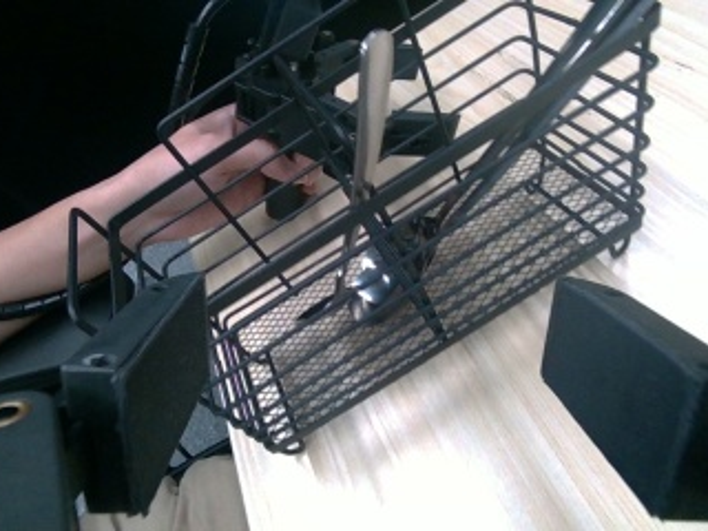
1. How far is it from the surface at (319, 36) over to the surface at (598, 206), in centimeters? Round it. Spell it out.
twenty centimetres
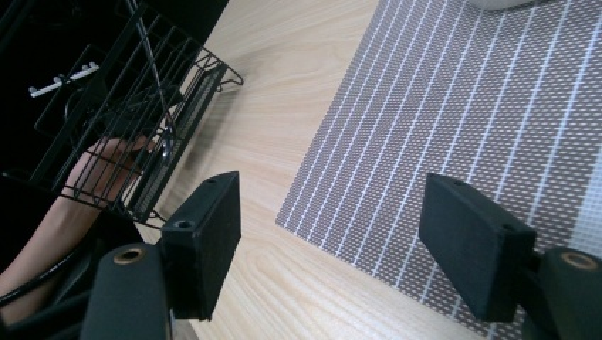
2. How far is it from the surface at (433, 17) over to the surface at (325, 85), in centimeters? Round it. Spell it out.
nine centimetres
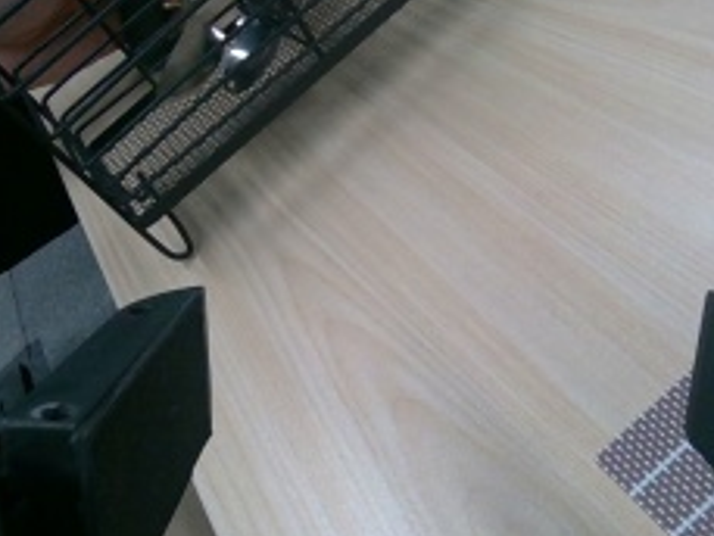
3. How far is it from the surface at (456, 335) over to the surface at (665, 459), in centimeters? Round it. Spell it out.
seven centimetres
